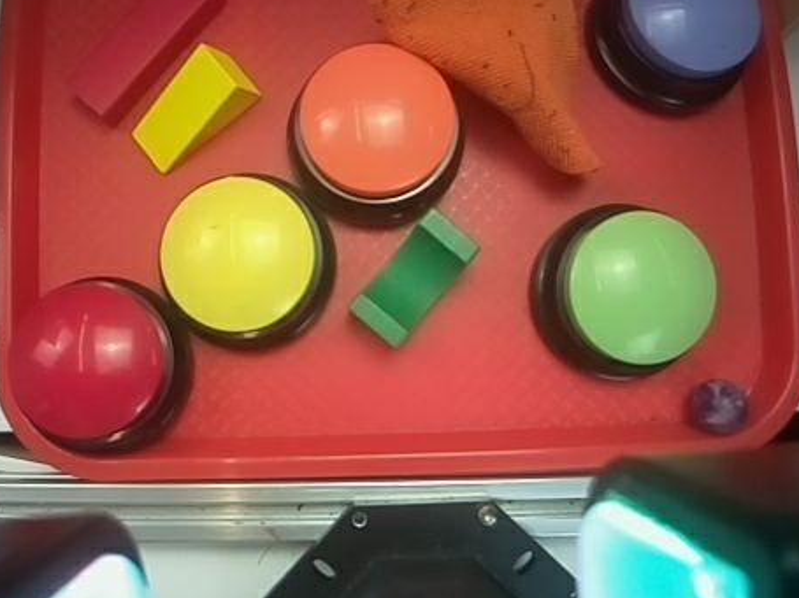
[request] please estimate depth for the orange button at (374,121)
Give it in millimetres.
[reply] 260
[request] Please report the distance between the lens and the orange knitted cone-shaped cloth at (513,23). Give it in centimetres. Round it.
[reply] 24
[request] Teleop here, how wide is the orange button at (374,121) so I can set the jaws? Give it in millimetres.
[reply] 70
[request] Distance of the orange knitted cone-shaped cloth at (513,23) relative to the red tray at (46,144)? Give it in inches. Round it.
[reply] 9
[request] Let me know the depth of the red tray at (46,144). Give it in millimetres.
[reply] 294
